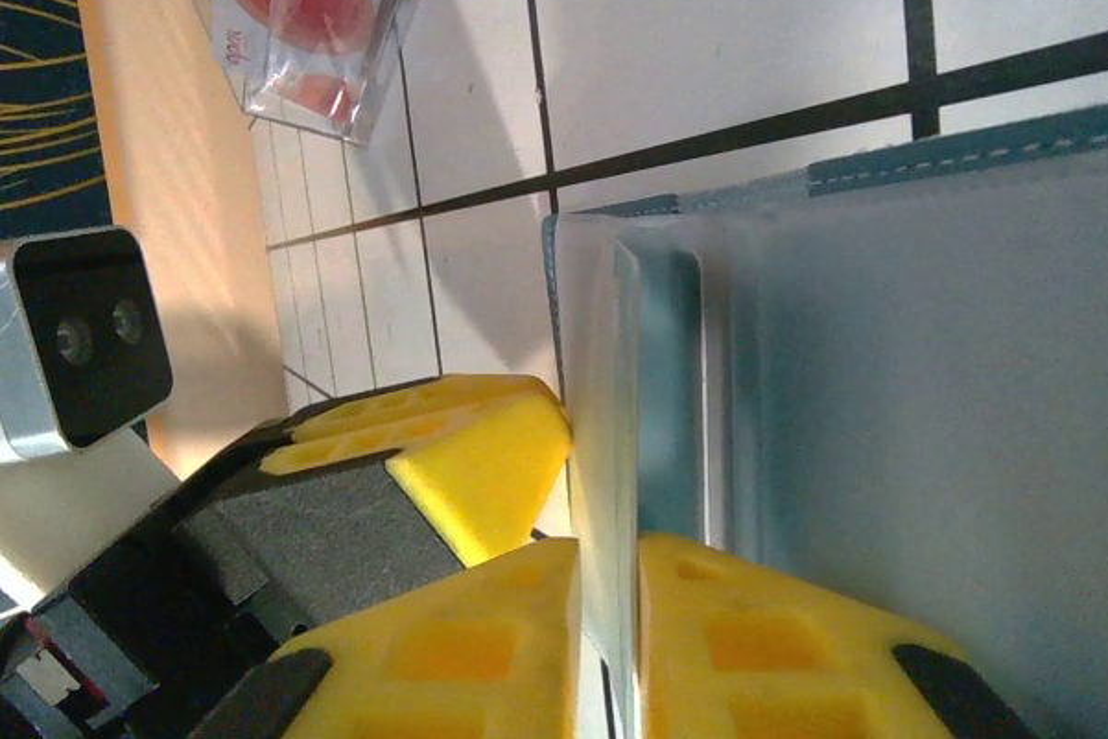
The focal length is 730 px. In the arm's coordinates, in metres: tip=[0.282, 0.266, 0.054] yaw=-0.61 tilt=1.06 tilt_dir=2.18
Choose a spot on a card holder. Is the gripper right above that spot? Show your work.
Card holder: at (1033, 408)
Where the gripper would land: (766, 519)
Offset right in the image ≈ 0.038 m
Offset up in the image ≈ 0.028 m
Image right, in the arm's axes = (cos(yaw), sin(yaw)) = (cos(-0.61), sin(-0.61)) = (0.820, -0.573)
Image up, in the arm's axes = (-sin(yaw), cos(yaw)) = (0.573, 0.820)
Move = offset right × image right + offset up × image up = 0.038 × (0.820, -0.573) + 0.028 × (0.573, 0.820) = (0.047, 0.001) m
Target = tip + move = (0.282, 0.266) + (0.047, 0.001) = (0.329, 0.267) m
Distance to move = √(0.047² + 0.001²) = 0.047 m
Lined up (within 0.02 m)? 0.047 ≥ 0.02, so no
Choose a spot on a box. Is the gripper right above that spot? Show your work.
Box: at (303, 2)
Where the gripper would land: (766, 519)
Offset right in the image ≈ -0.195 m
Offset up in the image ≈ 0.113 m
Image right, in the arm's axes = (cos(yaw), sin(yaw)) = (cos(-0.61), sin(-0.61)) = (0.820, -0.573)
Image up, in the arm's axes = (-sin(yaw), cos(yaw)) = (0.573, 0.820)
Move = offset right × image right + offset up × image up = -0.195 × (0.820, -0.573) + 0.113 × (0.573, 0.820) = (-0.095, 0.204) m
Target = tip + move = (0.282, 0.266) + (-0.095, 0.204) = (0.187, 0.470) m
Distance to move = √((-0.095)² + 0.204²) = 0.225 m
Lined up (within 0.02 m)? 0.225 ≥ 0.02, so no
